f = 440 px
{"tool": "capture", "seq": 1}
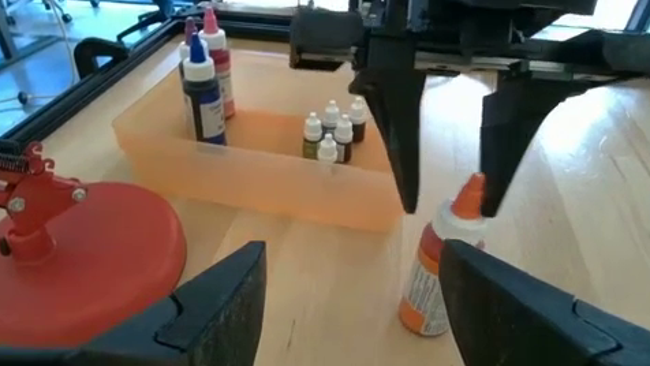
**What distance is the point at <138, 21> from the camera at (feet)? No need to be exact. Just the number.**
11

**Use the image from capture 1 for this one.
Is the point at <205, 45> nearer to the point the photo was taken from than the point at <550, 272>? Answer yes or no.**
No

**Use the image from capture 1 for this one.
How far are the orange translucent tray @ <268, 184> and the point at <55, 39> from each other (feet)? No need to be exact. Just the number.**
11

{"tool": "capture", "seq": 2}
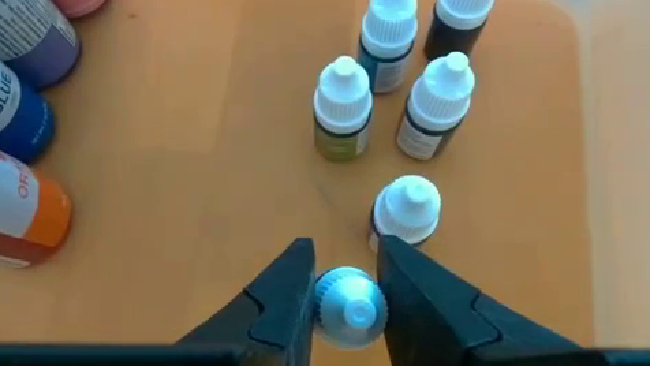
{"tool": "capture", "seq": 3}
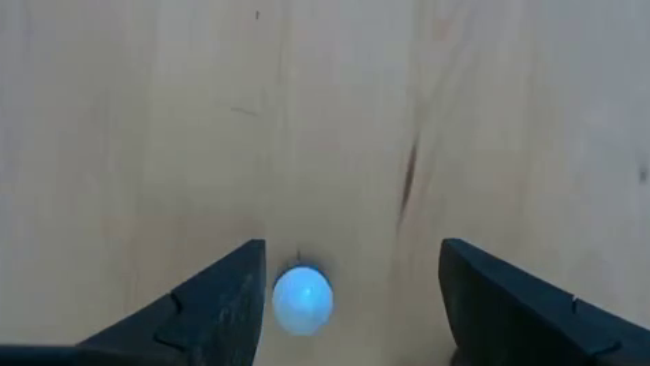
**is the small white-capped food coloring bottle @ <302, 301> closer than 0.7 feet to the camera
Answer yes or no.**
Yes

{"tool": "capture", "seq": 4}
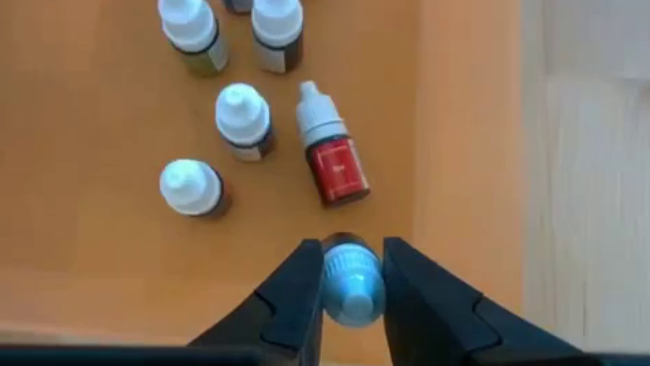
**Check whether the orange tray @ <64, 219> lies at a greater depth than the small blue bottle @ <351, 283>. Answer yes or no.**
Yes

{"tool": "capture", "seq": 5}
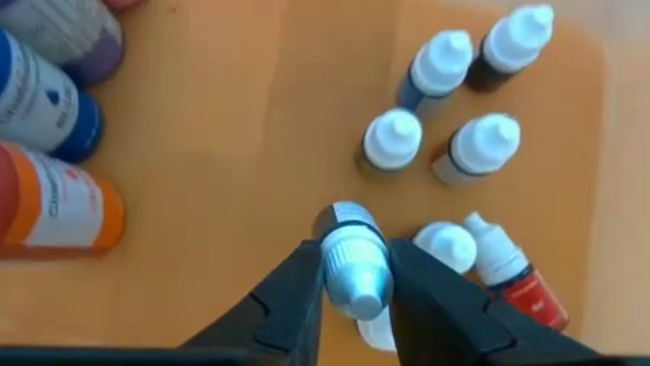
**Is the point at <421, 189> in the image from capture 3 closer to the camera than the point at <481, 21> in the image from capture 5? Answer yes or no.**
Yes

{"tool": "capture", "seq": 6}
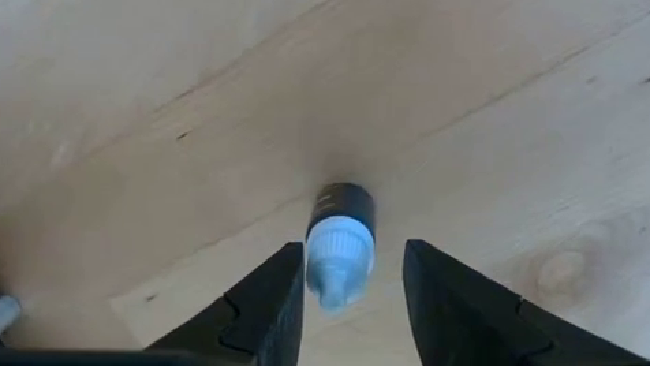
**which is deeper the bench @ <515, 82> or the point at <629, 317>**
point at <629, 317>

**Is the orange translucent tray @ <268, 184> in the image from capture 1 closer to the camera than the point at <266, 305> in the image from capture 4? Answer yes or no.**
No

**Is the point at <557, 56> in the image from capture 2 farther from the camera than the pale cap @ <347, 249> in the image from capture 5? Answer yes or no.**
Yes

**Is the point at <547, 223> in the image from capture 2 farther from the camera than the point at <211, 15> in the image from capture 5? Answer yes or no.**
No

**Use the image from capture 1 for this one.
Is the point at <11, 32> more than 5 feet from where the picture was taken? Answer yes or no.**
Yes

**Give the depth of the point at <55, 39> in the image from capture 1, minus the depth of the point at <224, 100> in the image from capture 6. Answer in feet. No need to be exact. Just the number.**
9

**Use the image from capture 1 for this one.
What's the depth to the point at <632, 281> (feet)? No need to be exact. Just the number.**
1

